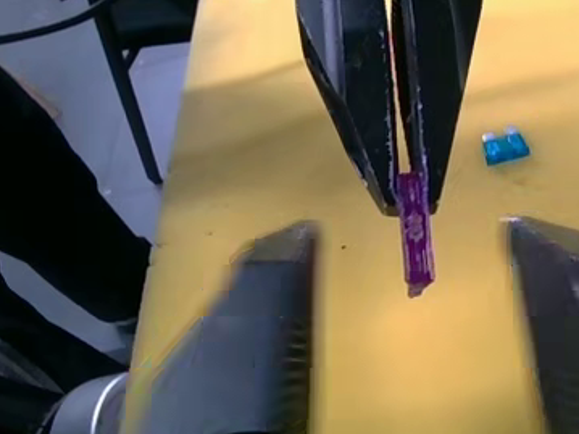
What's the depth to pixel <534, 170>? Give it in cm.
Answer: Somewhere near 25.0 cm.
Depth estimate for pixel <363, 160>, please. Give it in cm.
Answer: About 10.4 cm.
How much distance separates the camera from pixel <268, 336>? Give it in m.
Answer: Close to 0.068 m.
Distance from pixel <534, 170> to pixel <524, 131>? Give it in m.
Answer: 0.023 m or so.
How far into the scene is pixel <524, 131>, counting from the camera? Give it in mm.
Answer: It's about 265 mm away.
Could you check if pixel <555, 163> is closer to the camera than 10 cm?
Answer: Nope.
